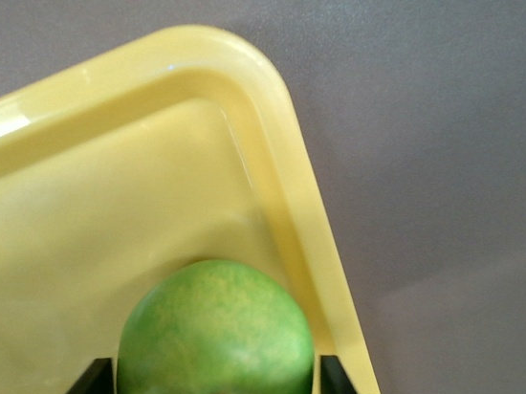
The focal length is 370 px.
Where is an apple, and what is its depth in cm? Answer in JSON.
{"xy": [216, 359], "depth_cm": 12.7}
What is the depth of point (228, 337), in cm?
12.9
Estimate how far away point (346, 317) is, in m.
0.171
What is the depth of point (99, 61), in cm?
12.3
